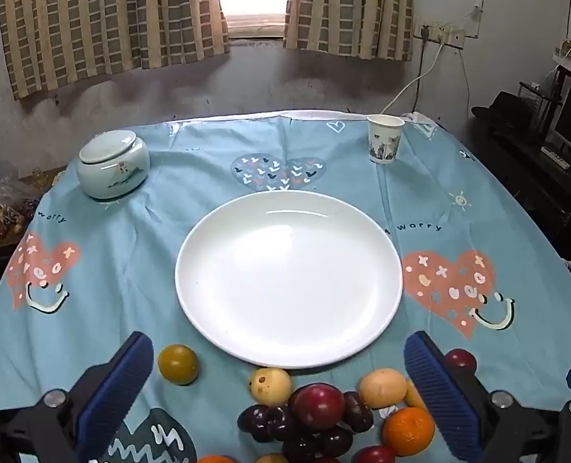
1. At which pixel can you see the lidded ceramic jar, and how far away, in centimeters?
[114, 164], 44.2 cm
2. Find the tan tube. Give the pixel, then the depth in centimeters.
not in view
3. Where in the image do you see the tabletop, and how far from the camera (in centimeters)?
[430, 187], 51.4 cm
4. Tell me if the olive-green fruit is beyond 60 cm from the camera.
no
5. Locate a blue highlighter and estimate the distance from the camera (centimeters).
blue highlighter not visible
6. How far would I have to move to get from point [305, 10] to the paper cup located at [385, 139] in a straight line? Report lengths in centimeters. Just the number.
63.2
